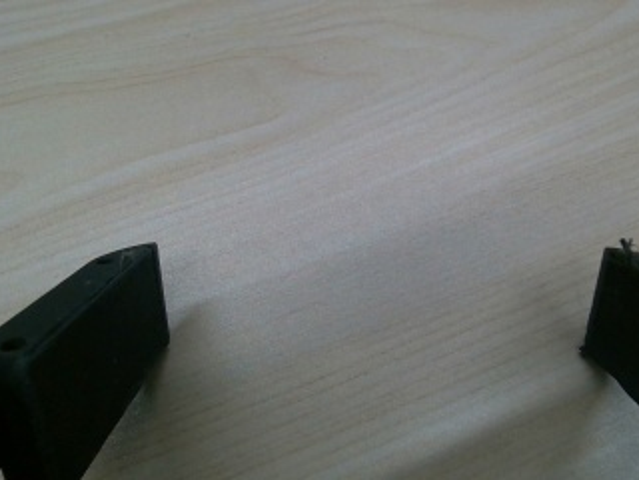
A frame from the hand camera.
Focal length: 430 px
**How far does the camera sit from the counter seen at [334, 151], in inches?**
4.7 inches

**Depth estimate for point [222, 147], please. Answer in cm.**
12.0 centimetres

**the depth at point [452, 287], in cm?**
10.0 centimetres

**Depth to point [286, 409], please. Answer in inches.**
3.5 inches

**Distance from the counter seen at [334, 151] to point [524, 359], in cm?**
7.0 centimetres

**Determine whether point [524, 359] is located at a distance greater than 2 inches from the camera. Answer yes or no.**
yes

